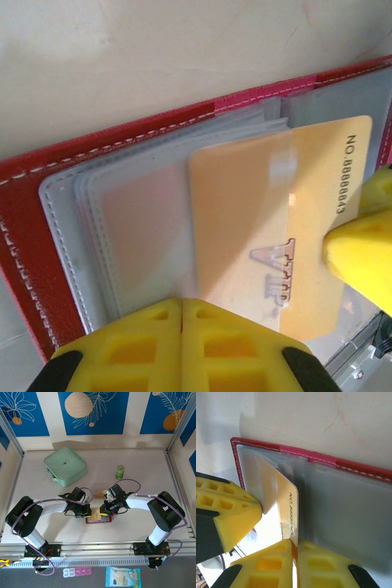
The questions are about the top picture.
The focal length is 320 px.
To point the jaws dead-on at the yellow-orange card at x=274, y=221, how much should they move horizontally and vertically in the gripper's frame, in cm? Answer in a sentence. To aim the arm at the yellow-orange card at x=274, y=221, jog it 3cm right and 3cm up.
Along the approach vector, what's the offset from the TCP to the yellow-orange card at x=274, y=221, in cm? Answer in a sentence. Moving straight along its axis, the tool tip reaches the level of the yellow-orange card at x=274, y=221 after 1cm.
